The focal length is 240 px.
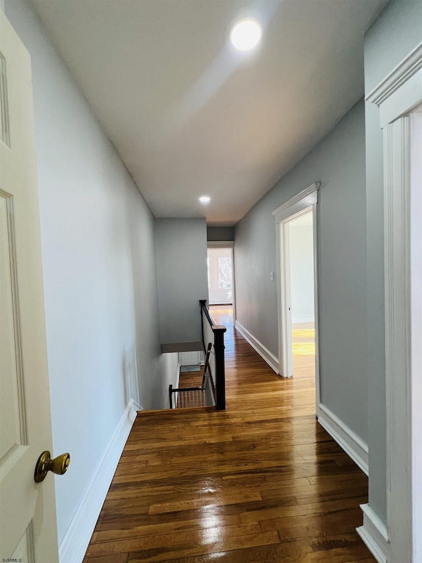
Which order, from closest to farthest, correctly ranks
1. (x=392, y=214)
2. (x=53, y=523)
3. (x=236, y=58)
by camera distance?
(x=53, y=523)
(x=392, y=214)
(x=236, y=58)

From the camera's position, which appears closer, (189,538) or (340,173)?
(189,538)

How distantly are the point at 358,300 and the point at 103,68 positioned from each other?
2.09 m

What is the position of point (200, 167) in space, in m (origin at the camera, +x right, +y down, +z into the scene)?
(-0.12, -1.22, 2.61)

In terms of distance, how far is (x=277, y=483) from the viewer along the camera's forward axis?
1574 millimetres

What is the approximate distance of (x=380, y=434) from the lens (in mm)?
1162

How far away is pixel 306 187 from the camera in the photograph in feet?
7.86

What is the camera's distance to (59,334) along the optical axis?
1079 millimetres

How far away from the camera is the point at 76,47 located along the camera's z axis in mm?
1159

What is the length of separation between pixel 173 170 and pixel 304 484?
116 inches

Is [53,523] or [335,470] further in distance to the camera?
[335,470]

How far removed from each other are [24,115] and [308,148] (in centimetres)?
229

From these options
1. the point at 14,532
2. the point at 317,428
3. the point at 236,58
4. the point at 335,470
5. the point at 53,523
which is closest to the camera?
the point at 14,532

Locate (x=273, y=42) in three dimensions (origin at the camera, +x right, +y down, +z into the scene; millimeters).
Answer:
(300, -1137, 1161)

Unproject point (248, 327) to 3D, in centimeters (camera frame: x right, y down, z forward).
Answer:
(78, 95, 510)

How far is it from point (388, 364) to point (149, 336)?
10.3 feet

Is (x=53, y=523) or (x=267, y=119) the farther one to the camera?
(x=267, y=119)

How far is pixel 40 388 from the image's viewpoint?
67cm

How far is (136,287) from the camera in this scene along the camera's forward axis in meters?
2.87

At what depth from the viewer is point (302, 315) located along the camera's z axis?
668 cm

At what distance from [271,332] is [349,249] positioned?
2.12 m

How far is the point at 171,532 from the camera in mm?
1279

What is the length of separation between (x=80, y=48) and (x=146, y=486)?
2.48m
